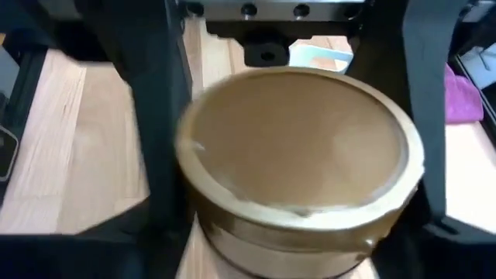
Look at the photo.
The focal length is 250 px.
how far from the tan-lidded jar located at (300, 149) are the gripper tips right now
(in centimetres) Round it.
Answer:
5 cm
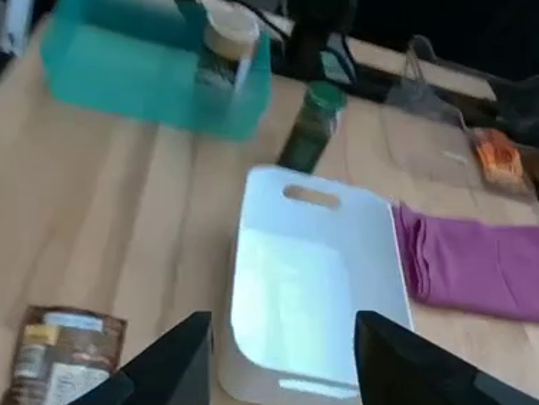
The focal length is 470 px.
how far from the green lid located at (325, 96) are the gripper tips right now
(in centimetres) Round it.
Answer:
41 cm
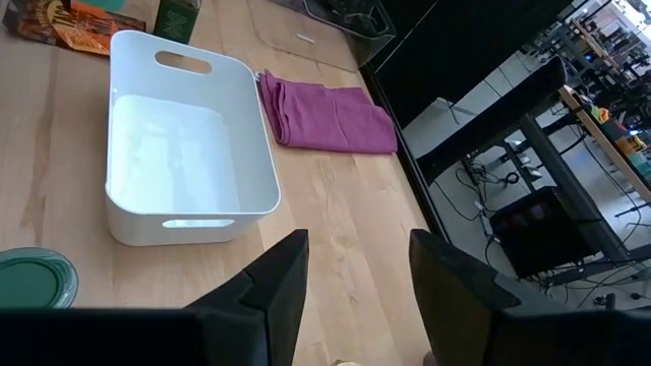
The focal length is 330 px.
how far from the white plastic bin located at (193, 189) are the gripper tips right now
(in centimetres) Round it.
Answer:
29 cm
